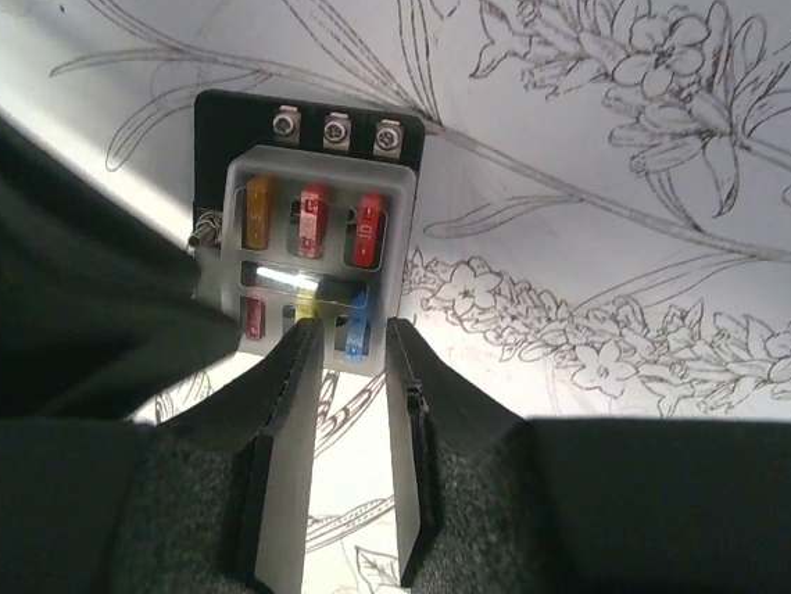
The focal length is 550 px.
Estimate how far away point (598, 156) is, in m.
0.155
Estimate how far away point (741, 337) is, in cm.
16.7
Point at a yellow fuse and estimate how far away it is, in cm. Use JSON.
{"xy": [260, 188], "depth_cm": 14.7}
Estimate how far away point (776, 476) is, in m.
0.033
